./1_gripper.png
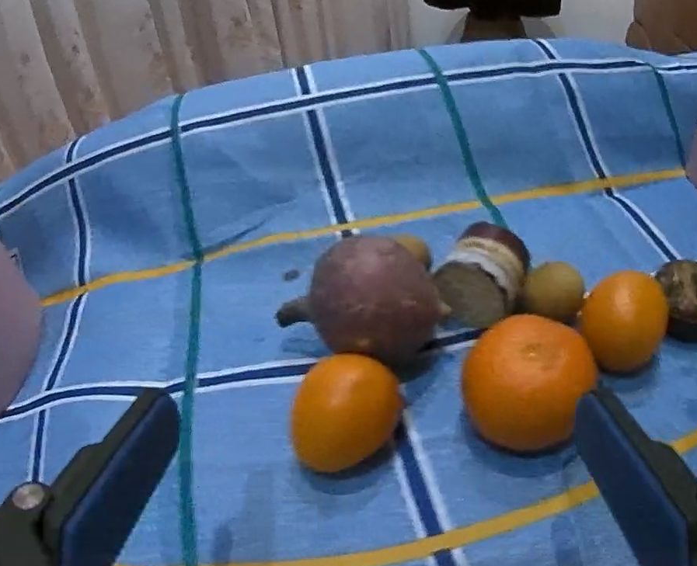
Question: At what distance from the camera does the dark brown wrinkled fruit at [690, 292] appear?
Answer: roughly 0.160 m

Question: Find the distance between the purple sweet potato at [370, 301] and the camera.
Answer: roughly 0.154 m

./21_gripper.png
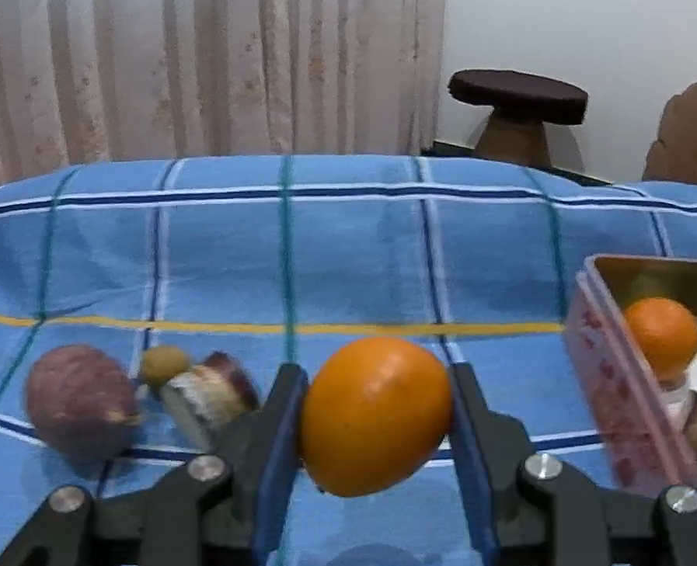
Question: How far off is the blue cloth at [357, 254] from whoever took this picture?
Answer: roughly 0.258 m

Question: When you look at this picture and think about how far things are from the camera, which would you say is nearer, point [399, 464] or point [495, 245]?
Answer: point [399, 464]

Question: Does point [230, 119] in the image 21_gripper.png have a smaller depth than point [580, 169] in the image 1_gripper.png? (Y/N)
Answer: N

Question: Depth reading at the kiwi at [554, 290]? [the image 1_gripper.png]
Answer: roughly 0.175 m

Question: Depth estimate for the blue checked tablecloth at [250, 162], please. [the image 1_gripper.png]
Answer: roughly 0.248 m

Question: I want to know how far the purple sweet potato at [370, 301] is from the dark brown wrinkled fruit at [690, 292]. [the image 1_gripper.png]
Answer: roughly 0.134 m

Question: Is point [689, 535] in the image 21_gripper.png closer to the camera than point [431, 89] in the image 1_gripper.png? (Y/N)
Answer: Y

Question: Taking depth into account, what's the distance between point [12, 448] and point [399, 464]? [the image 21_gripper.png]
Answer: roughly 0.185 m

